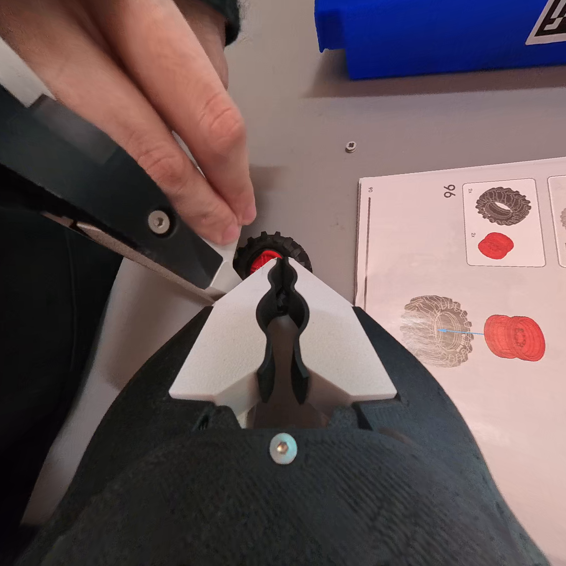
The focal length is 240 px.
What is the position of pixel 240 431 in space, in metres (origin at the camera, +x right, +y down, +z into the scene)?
(-0.009, 0.033, 0.052)

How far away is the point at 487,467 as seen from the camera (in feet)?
0.166

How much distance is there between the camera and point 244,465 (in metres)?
0.047

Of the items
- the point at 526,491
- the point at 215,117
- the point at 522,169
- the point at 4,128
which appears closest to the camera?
the point at 4,128

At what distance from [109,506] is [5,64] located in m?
0.077

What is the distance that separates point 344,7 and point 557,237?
7.44 inches

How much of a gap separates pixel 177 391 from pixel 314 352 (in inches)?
1.61

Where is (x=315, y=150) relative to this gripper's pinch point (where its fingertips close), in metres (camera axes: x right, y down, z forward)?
(0.027, -0.094, 0.042)

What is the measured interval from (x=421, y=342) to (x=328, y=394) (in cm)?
9.3

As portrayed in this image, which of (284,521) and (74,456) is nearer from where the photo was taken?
(284,521)

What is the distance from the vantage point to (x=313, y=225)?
0.178m

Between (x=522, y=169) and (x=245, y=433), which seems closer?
(x=245, y=433)

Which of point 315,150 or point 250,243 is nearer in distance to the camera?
point 250,243

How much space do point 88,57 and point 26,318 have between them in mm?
193

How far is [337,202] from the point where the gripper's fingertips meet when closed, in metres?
0.066

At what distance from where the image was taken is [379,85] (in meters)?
0.190

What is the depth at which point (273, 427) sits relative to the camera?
15.2 cm

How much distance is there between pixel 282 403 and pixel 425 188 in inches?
6.66

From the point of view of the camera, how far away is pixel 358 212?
16.9 centimetres

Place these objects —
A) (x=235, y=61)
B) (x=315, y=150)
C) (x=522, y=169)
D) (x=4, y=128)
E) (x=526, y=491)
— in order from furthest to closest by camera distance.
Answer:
(x=235, y=61)
(x=315, y=150)
(x=522, y=169)
(x=526, y=491)
(x=4, y=128)

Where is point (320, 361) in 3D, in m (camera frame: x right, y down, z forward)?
(0.011, 0.024, 0.072)

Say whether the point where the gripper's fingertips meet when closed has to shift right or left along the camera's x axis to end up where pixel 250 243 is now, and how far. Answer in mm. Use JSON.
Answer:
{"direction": "left", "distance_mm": 23}

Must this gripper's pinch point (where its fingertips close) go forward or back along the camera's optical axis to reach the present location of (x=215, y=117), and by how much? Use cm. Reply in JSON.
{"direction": "back", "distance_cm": 8.5}

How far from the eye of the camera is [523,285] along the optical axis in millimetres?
127

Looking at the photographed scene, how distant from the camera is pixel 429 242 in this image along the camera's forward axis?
14.7 cm

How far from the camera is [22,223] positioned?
0.172 meters

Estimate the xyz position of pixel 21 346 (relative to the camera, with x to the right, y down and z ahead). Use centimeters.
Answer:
(-18.2, 4.4, 16.5)
